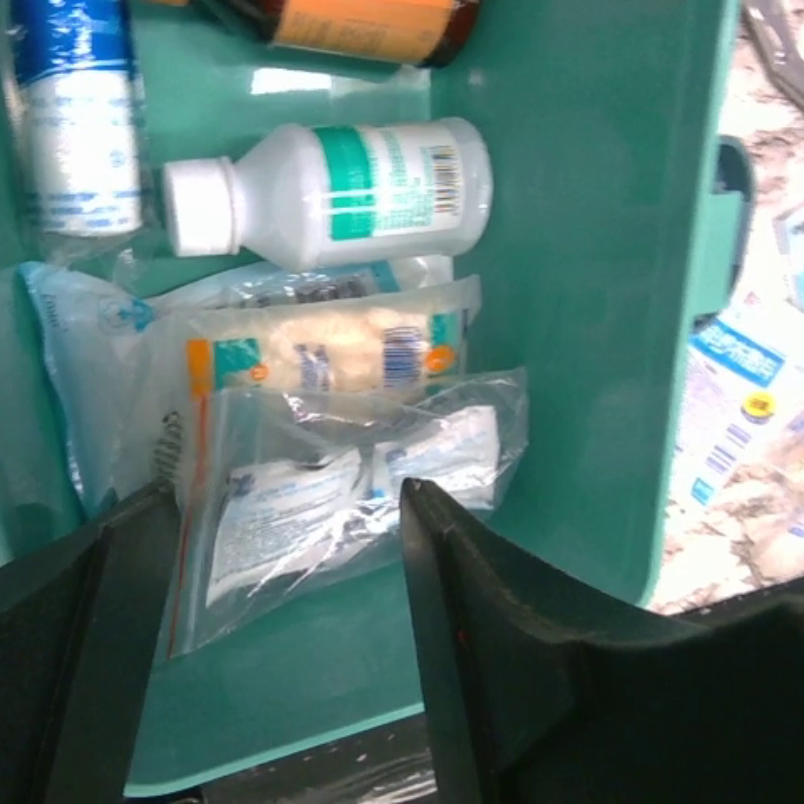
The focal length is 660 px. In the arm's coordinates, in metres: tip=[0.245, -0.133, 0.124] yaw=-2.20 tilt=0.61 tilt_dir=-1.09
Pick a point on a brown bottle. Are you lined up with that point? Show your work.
Brown bottle: at (407, 32)
Spot straight below the gripper: (254, 439)
Error right in the picture: about 0.056 m
Error up in the picture: about 0.109 m
Picture right, in the arm's axes = (cos(yaw), sin(yaw)) = (cos(-2.20), sin(-2.20)) = (-0.589, -0.808)
Picture up, in the arm's axes = (-sin(yaw), cos(yaw)) = (0.808, -0.589)
Move = error right * picture right + error up * picture up = 0.056 * (-0.589, -0.808) + 0.109 * (0.808, -0.589) = (0.055, -0.109) m
Goal = tip + move = (0.245, -0.133) + (0.055, -0.109) = (0.300, -0.242) m
Distance to move = sqrt(0.055^2 + (-0.109)^2) = 0.122 m
Lined up (within 0.02 m)? 0.122 >= 0.02, so no
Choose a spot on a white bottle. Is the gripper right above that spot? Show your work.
White bottle: at (322, 196)
Spot straight below the gripper: (254, 439)
Error right in the picture: about 0.028 m
Error up in the picture: about 0.062 m
Picture right, in the arm's axes = (cos(yaw), sin(yaw)) = (cos(-2.20), sin(-2.20)) = (-0.589, -0.808)
Picture up, in the arm's axes = (-sin(yaw), cos(yaw)) = (0.808, -0.589)
Move = error right * picture right + error up * picture up = 0.028 * (-0.589, -0.808) + 0.062 * (0.808, -0.589) = (0.034, -0.059) m
Goal = tip + move = (0.245, -0.133) + (0.034, -0.059) = (0.279, -0.192) m
Distance to move = sqrt(0.034^2 + (-0.059)^2) = 0.068 m
Lined up (within 0.02 m)? 0.068 >= 0.02, so no
